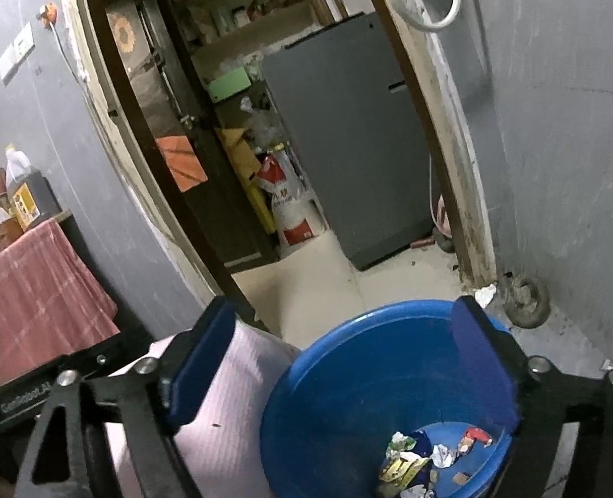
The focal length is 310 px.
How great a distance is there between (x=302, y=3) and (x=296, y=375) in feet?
6.37

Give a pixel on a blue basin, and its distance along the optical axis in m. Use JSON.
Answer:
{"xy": [345, 409], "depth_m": 0.392}

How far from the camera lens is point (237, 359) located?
0.30 m

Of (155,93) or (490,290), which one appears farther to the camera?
(155,93)

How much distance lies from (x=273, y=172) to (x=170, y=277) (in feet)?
3.11

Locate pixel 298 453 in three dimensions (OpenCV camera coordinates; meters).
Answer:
(-0.015, 0.232, 0.295)

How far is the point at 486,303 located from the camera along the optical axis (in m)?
0.76

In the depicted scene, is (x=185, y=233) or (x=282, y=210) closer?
(x=185, y=233)

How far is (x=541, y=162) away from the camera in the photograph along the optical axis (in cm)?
48.6

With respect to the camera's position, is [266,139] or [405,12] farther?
[266,139]

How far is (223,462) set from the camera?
190 millimetres

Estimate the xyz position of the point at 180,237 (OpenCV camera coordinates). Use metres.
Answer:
(-0.317, -0.024, 0.730)

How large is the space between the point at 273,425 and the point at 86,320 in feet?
1.86

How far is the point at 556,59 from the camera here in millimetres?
302

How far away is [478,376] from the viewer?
0.09 metres

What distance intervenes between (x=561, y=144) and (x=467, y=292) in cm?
55.7

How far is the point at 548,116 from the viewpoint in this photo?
0.40 m

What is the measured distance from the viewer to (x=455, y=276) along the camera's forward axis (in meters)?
0.93
